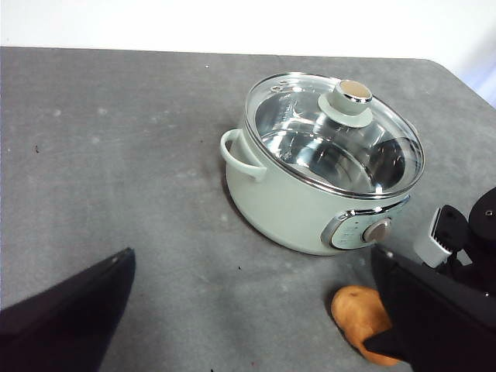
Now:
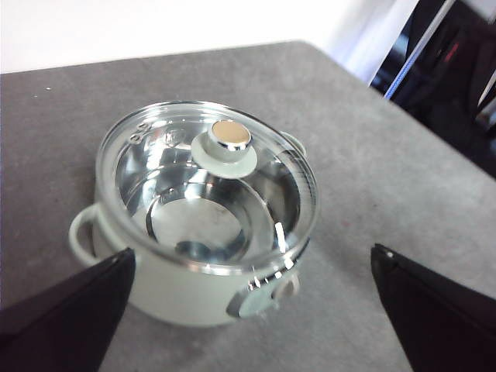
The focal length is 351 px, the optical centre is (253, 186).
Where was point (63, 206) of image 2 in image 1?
[205, 146]
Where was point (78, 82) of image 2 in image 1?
[229, 65]
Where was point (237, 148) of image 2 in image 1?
[358, 100]
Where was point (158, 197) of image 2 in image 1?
[280, 150]
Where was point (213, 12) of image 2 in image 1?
[349, 23]
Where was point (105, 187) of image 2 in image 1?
[250, 116]
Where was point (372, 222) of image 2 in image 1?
hidden
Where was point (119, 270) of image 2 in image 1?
on the gripper
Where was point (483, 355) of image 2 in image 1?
on the gripper
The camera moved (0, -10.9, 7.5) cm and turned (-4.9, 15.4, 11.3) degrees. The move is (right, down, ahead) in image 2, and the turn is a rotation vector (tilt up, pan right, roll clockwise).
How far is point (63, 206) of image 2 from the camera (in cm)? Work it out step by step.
Same point in image 1: (205, 146)
Lens distortion: small
Without the rotation = (205, 146) rotated by (4.9, -15.4, -11.3) degrees = (91, 132)
Disparity in y = 132 - 206 = -74 px
Pixels from centre = 132 - 186 = -54 px
Depth = (focal length * move down - pixels from centre * move ahead) / disparity = (351 * (-10.9) - (-54) * 7.5) / (-74) = (-3825.9 - (-405)) / (-74) = -3420.9 / (-74) = 46.2 cm
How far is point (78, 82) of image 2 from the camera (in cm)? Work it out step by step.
Same point in image 1: (229, 65)
Lens distortion: small
Without the rotation = (229, 65) rotated by (4.9, -15.4, -11.3) degrees = (98, 38)
Disparity in y = 38 - 82 = -44 px
Pixels from centre = 38 - 186 = -148 px
Depth = (focal length * move down - pixels from centre * move ahead) / disparity = (351 * (-10.9) - (-148) * 7.5) / (-44) = (-3825.9 - (-1110)) / (-44) = -2715.9 / (-44) = 61.7 cm
